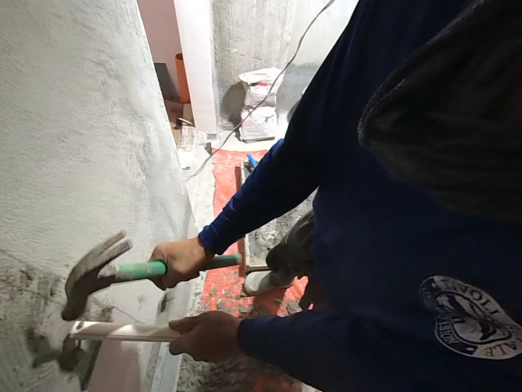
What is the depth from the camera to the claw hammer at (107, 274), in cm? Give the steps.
Edge pixels: (61, 315), (239, 254)
True span parallel to the image plane ≈ 32.4 cm
Apparent span = sqrt((239 - 61)^2 + (315 - 254)^2) = 188 px
Focal length ≈ 250 px
Depth = focal length * true span / apparent span = 250 * 32.4 / 188 = 43.1 cm
